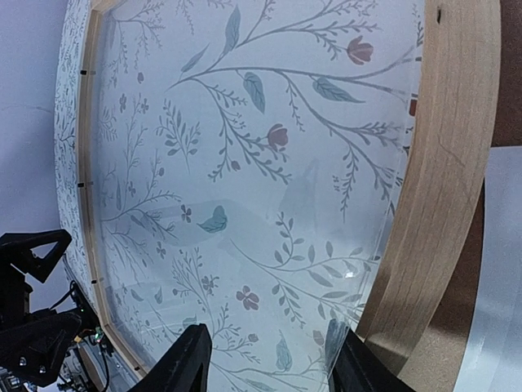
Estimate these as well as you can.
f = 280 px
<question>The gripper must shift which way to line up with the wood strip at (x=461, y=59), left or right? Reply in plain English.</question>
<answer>Relative to my fingers, the wood strip at (x=461, y=59) is on my right.</answer>
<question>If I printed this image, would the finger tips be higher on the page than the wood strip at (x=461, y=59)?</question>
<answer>No.</answer>
